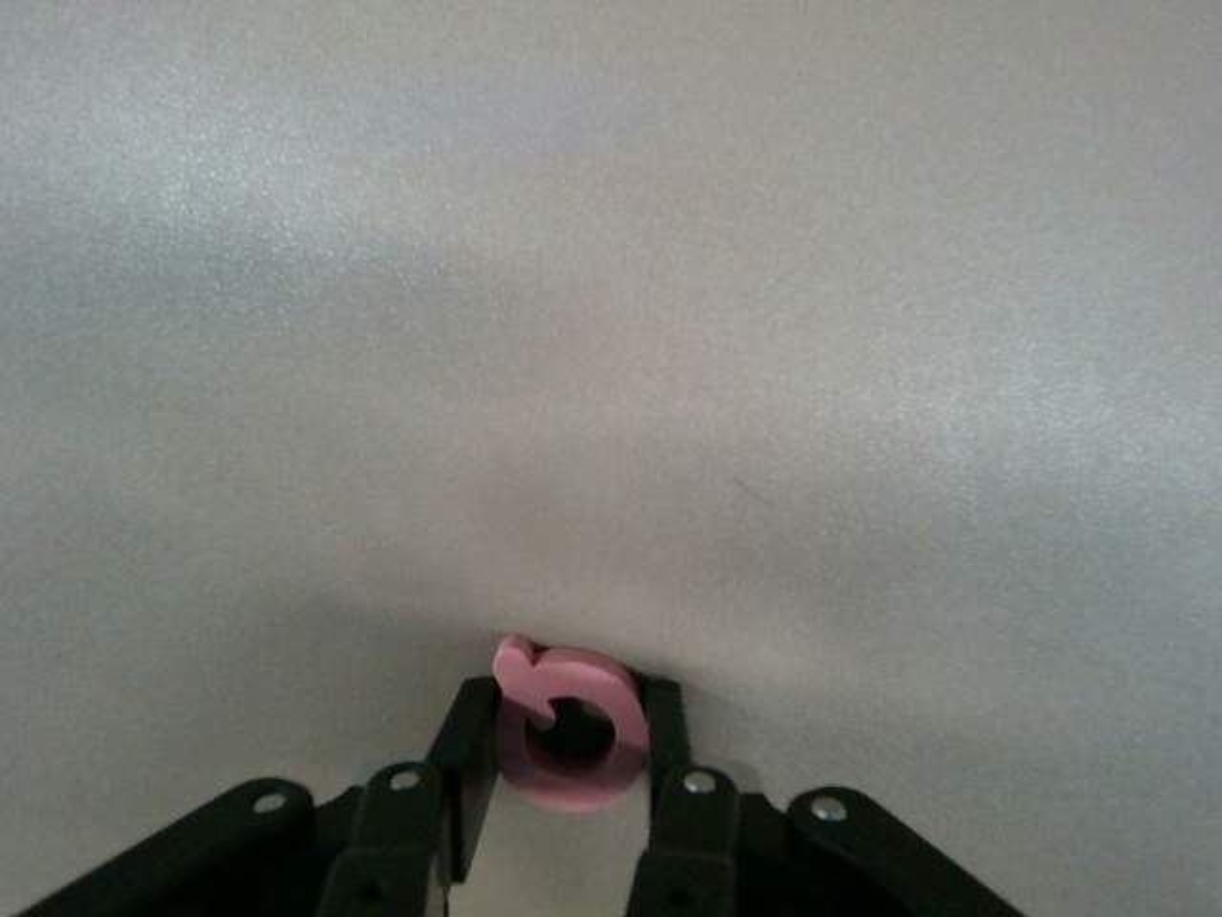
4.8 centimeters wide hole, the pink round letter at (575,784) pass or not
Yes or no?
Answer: yes
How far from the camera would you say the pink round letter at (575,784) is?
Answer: approx. 15 centimeters
